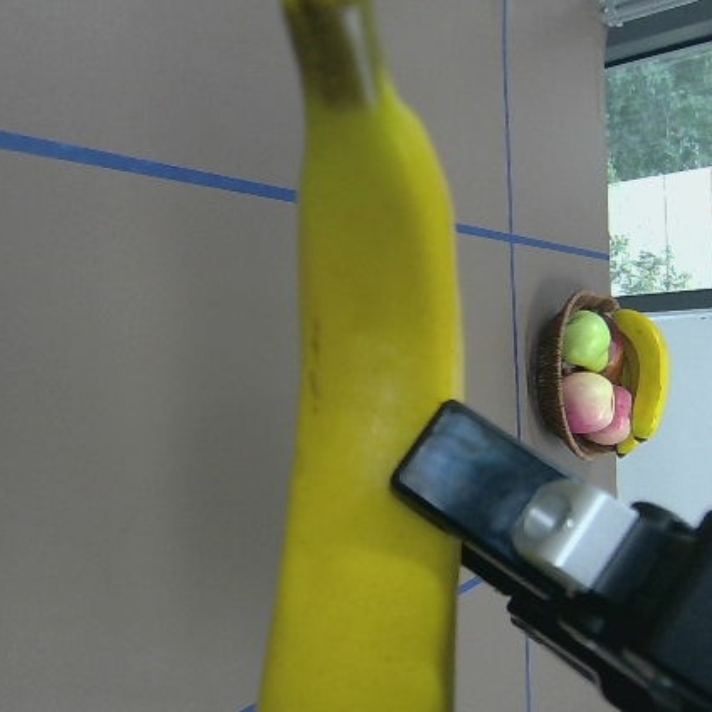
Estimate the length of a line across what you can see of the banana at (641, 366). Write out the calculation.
Actual size: about 17.9 cm
Endpoints: (640, 312), (644, 440)
Apparent size = sqrt((644 - 640)^2 + (440 - 312)^2) = 128 px
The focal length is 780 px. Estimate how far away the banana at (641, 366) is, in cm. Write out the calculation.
Distance = focal length * actual size / apparent size = 780 * 17.9 / 128 = 109.1 cm
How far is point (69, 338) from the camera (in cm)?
46.8
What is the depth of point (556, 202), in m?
1.084
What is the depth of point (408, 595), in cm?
15.7
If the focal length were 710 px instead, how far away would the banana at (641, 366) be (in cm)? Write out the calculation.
Distance = focal length * actual size / apparent size = 710 * 17.9 / 128 = 99.3 cm
